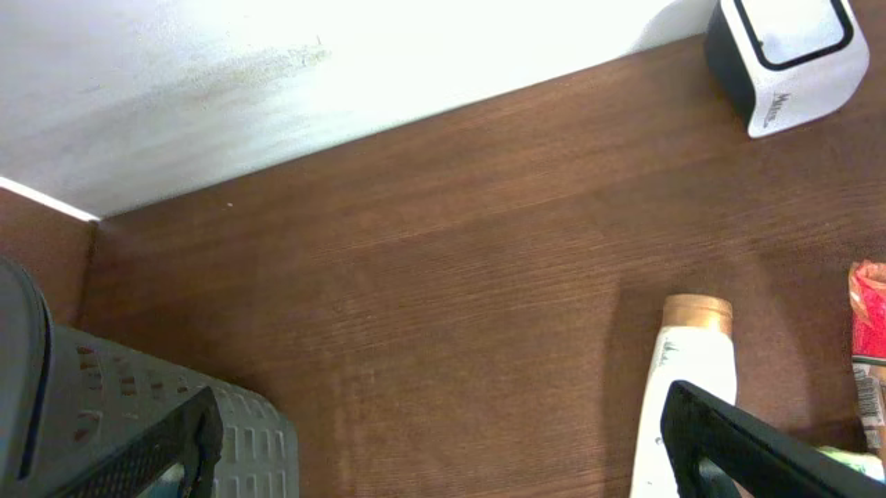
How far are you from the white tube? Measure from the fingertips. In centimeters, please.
30.2
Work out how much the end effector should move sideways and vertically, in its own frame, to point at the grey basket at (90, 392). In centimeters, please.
left 17.0, down 8.4
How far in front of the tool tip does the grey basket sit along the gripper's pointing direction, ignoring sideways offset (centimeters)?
9.1
